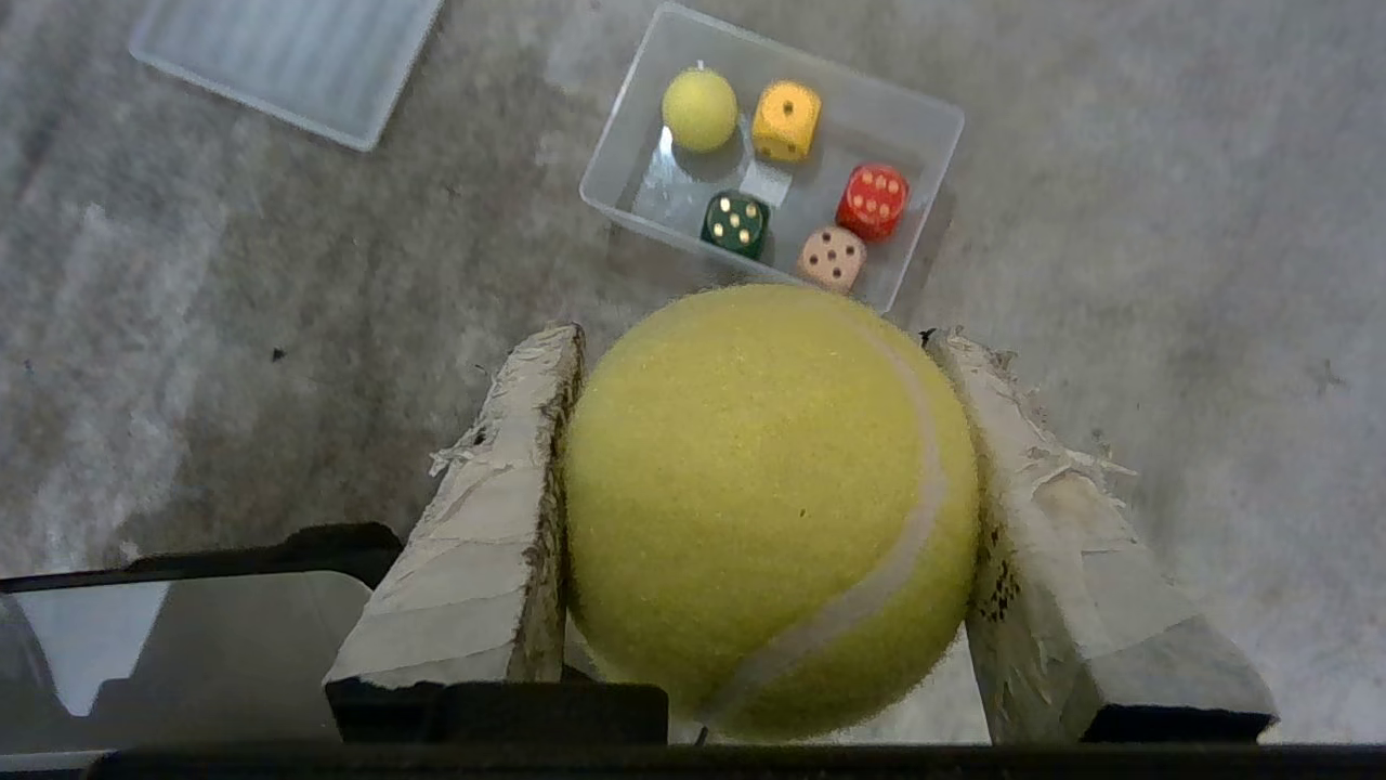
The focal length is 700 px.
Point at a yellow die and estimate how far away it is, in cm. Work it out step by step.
Location: (792, 104)
Opposite edges: (774, 159), (796, 82)
Span in pixels = sqrt((796 - 774)**2 + (159 - 82)**2) = 80 px
Physical span ~ 6.4 cm
Distance = focal length * physical span / span in pixels = 700 * 6.4 / 80 = 56.0 cm
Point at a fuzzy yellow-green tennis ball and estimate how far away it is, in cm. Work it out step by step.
Location: (700, 99)
Opposite edges: (699, 69), (699, 152)
Span in pixels = 152 - 69 = 83 px
Physical span ~ 6.5 cm
Distance = focal length * physical span / span in pixels = 700 * 6.5 / 83 = 54.8 cm
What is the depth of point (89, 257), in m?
0.668
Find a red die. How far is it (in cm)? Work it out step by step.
Location: (873, 204)
Opposite edges: (856, 234), (890, 167)
Span in pixels = sqrt((890 - 856)**2 + (234 - 167)**2) = 75 px
Physical span ~ 6.0 cm
Distance = focal length * physical span / span in pixels = 700 * 6.0 / 75 = 56.0 cm
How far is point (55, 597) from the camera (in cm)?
38.6
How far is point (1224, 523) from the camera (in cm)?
58.3
